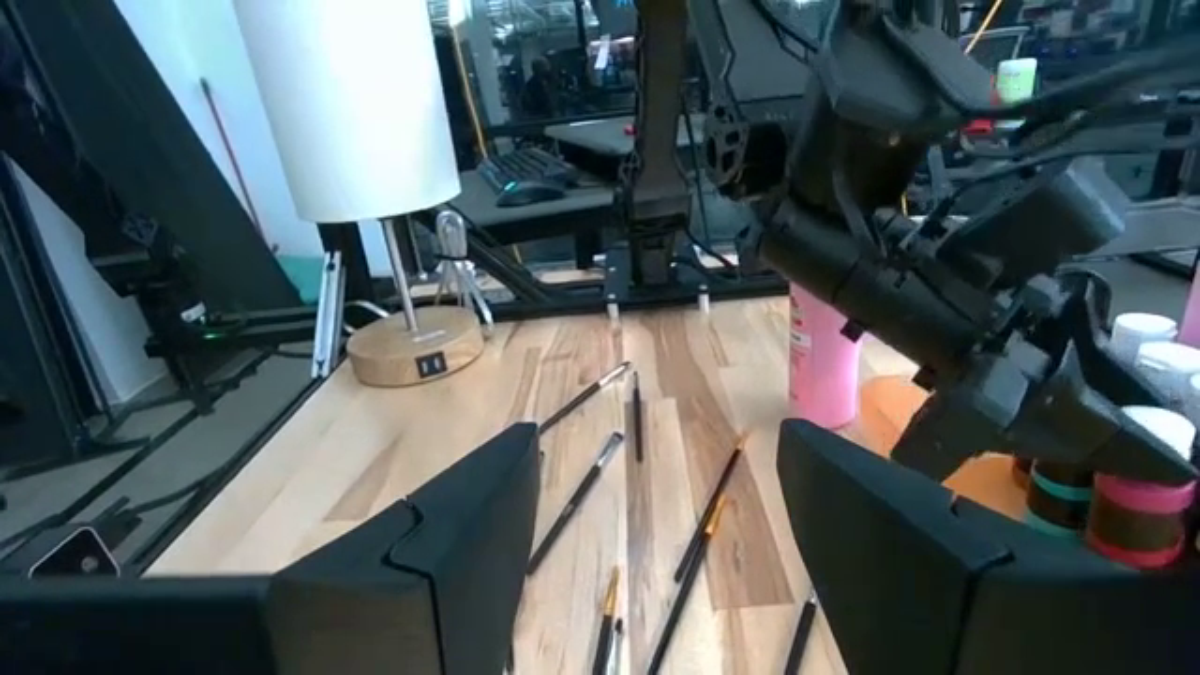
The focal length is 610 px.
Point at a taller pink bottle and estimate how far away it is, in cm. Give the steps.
Pixel: (822, 387)
Edge pixels: (790, 357), (857, 357)
Apparent size = 857 - 790 = 67 px
Physical size ≈ 4.8 cm
Distance from the camera = focal length * physical size / apparent size = 610 * 4.8 / 67 = 43.7 cm
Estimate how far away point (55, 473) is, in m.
2.117
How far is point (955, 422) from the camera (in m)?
0.224
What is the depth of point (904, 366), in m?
0.532
